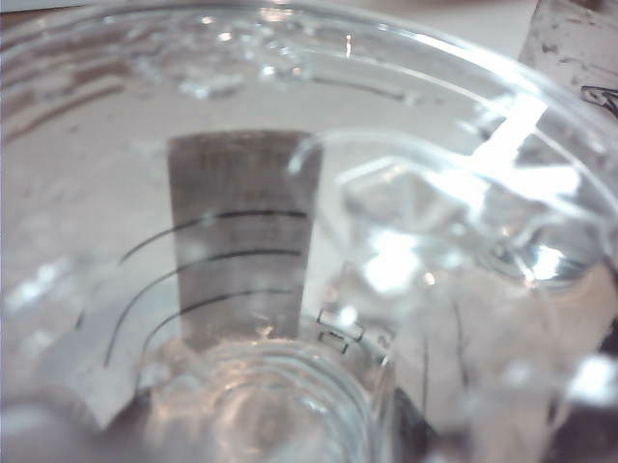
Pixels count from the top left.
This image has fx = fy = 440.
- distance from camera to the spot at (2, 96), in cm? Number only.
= 23.8
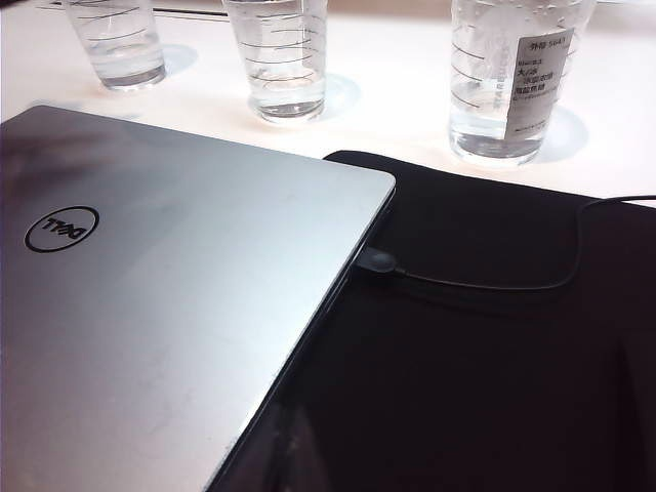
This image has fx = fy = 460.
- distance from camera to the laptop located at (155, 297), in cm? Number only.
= 22.1
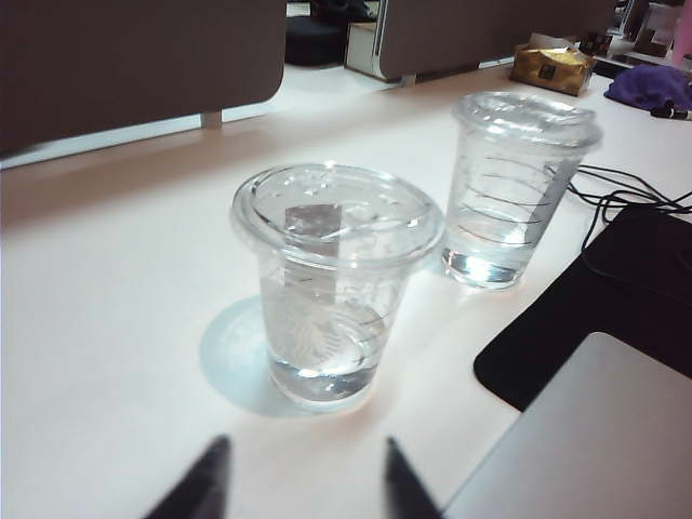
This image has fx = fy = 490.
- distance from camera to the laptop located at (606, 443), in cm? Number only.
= 23.4
